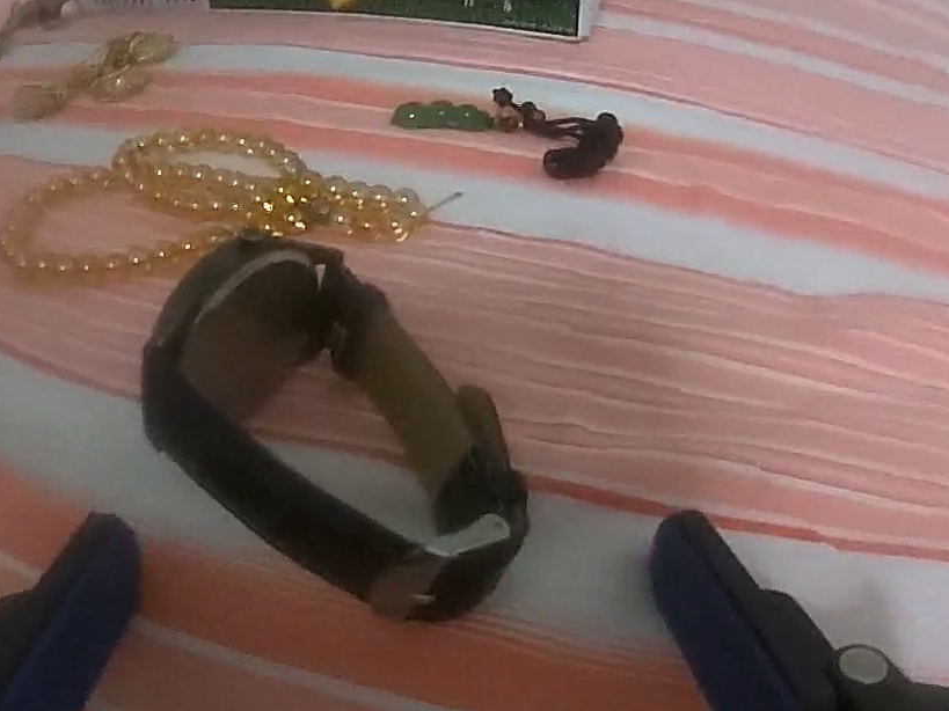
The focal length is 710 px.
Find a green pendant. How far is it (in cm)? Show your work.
Location: (413, 115)
Opposite edges: (393, 112), (494, 117)
Size in pixels = sqrt((494 - 393)^2 + (117 - 112)^2) = 101 px
True size ≈ 3.4 cm
Depth = focal length * true size / size in pixels = 710 * 3.4 / 101 = 23.9 cm
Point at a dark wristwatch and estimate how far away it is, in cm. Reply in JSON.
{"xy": [258, 308], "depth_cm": 12.5}
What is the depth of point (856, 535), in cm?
11.2
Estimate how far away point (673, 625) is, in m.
0.097
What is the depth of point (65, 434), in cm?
13.5
